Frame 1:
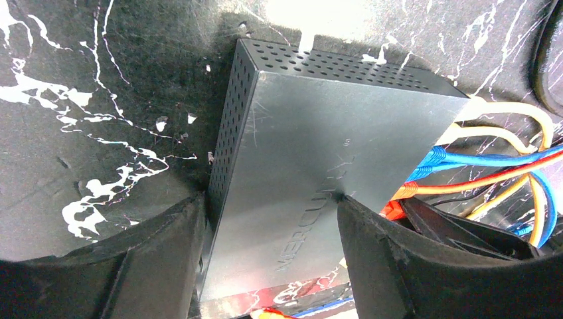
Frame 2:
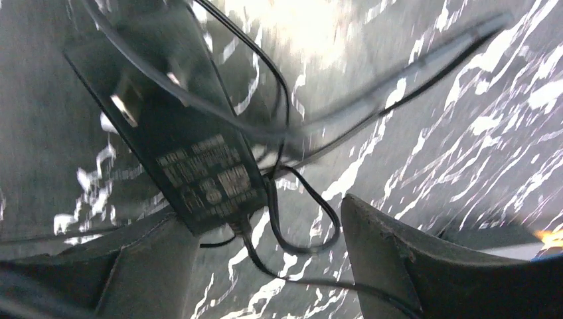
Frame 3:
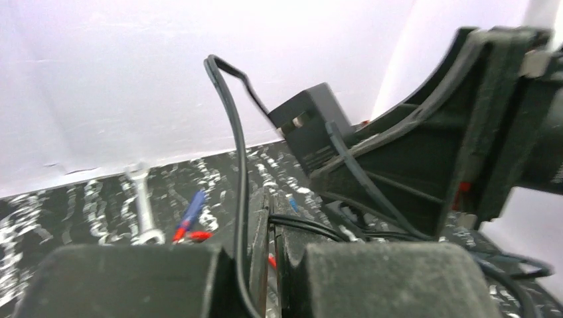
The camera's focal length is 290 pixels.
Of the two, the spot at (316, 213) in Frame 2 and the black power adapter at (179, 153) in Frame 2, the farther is the spot at (316, 213) in Frame 2.
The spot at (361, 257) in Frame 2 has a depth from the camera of 11.7 centimeters.
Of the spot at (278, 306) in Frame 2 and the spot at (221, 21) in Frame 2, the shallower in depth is the spot at (221, 21) in Frame 2.
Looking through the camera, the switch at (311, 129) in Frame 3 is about 18.3 centimeters away.
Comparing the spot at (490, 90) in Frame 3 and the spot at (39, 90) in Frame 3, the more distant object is the spot at (39, 90) in Frame 3.
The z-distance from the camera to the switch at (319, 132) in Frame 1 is 10.8 centimeters.
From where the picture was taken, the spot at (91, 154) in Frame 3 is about 57.2 centimeters away.
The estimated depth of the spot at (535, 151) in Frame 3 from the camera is 12.9 centimeters.
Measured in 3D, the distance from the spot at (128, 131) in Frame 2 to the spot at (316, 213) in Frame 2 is 12.8 centimeters.
